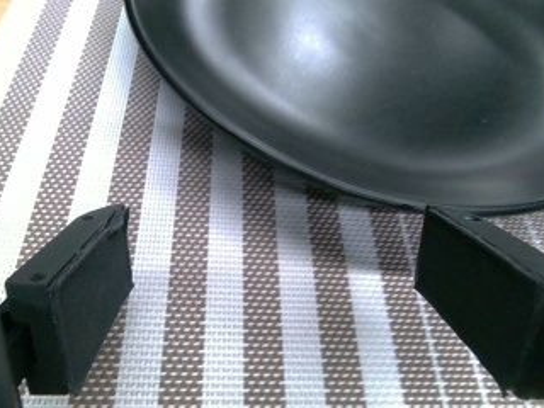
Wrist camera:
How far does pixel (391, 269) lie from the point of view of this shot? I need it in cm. Depth: 12.5cm.
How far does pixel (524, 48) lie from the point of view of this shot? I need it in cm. Depth: 18.2cm.
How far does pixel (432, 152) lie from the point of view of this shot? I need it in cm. Depth: 14.6cm.
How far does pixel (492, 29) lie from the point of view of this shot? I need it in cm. Depth: 19.1cm.
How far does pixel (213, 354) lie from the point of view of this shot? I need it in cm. Depth: 10.1cm.
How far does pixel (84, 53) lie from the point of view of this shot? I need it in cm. Depth: 14.7cm.
